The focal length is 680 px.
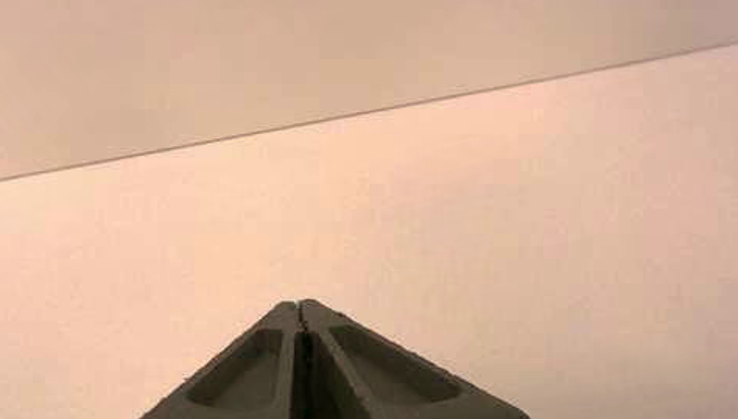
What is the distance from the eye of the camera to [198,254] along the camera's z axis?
0.557 meters

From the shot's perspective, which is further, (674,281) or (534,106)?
(534,106)

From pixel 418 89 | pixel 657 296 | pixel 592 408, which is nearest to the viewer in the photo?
pixel 592 408

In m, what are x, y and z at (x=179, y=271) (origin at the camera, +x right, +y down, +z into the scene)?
(-0.157, 0.052, 0.543)

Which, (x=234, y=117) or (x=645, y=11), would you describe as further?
(x=645, y=11)

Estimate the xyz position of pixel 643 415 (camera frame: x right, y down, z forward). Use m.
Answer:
(0.187, 0.143, 0.502)

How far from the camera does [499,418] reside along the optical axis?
85 millimetres

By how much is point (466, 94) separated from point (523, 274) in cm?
22.4

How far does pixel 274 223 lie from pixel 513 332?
21.2cm

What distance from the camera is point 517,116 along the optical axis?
0.698 m

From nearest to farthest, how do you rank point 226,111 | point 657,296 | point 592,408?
point 592,408 → point 657,296 → point 226,111

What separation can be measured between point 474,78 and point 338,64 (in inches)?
5.86

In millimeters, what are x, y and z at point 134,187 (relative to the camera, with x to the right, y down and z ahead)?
(-217, -20, 599)

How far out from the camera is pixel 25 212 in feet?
1.867

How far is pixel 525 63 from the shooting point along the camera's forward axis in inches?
28.07

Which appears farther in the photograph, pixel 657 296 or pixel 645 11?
pixel 645 11

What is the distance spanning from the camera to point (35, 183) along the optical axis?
0.594 metres

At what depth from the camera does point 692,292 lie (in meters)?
0.576

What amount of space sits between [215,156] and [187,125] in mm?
40

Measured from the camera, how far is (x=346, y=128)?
671mm

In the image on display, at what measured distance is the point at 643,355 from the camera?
53.4 centimetres

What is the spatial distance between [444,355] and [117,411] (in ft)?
0.797

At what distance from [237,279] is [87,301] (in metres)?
0.123
